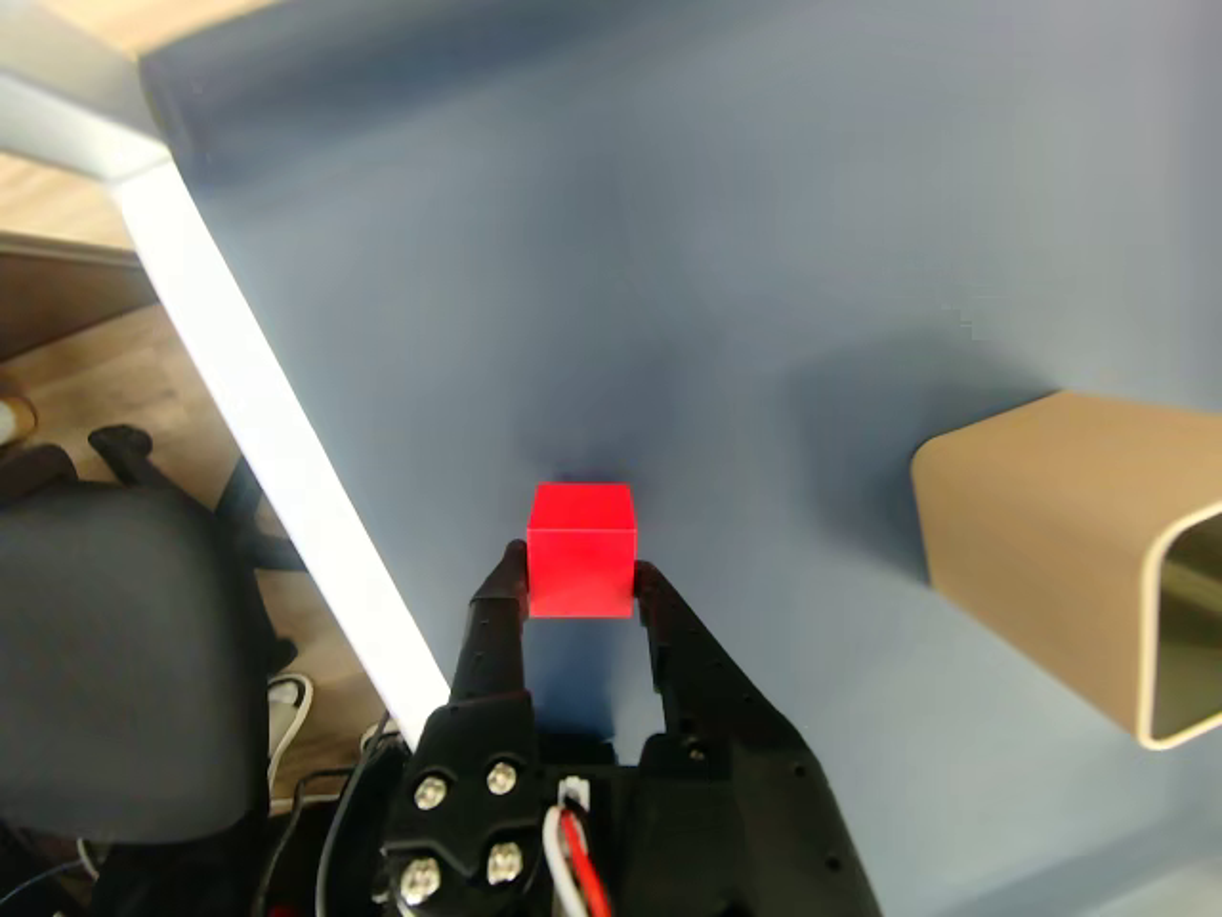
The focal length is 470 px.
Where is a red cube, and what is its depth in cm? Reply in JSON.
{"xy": [579, 551], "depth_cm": 13.8}
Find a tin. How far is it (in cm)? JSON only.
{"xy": [1070, 554], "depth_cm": 12.9}
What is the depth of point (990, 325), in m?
0.180
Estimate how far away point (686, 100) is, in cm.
16.5
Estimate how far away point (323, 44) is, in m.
0.158
